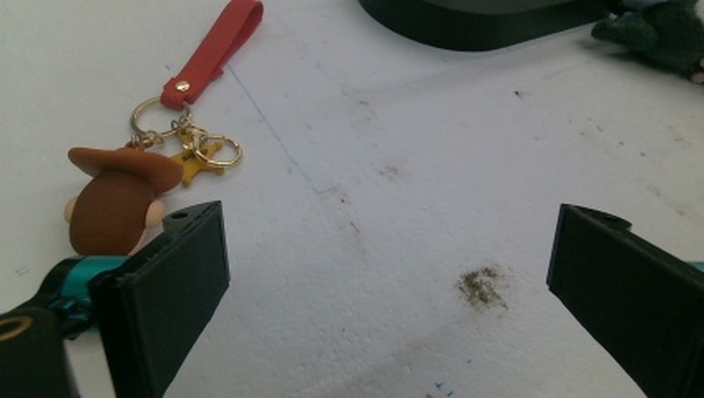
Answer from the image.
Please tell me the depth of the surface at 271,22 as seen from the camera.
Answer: It's roughly 263 mm from the lens.
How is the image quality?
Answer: Slightly soft and grainy, dim lighting
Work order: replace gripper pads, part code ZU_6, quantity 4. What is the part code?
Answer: The part code is ZU_6.
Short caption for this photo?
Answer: Gripper over a smudged white surface
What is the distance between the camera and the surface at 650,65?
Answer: It's roughly 310 mm from the lens.
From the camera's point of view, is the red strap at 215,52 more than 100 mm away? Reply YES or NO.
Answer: YES
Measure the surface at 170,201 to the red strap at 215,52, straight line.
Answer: Roughly 106 mm in a straight line.
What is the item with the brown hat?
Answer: A figure keychain
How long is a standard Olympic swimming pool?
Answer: 50 metres
